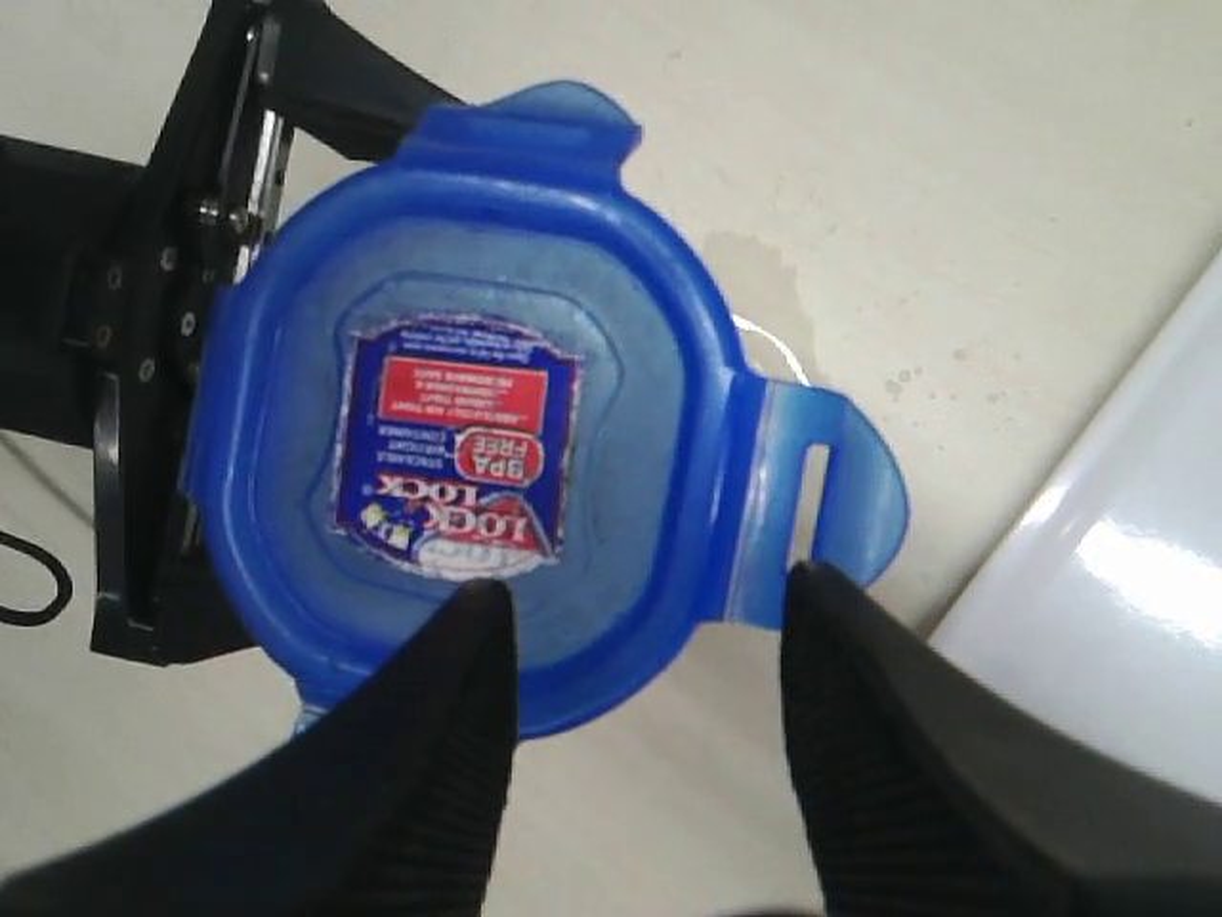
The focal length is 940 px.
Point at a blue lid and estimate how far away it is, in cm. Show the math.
Pixel: (478, 371)
Opposite edges: (307, 205), (666, 664)
Span in pixels = √((666 − 307)² + (664 − 205)²) = 583 px
Actual span ≈ 9.2 cm
Distance from the camera = focal length × actual span / span in pixels = 940 × 9.2 / 583 = 14.8 cm
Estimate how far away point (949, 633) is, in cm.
29.4
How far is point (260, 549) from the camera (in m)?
0.155
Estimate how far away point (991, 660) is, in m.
0.293
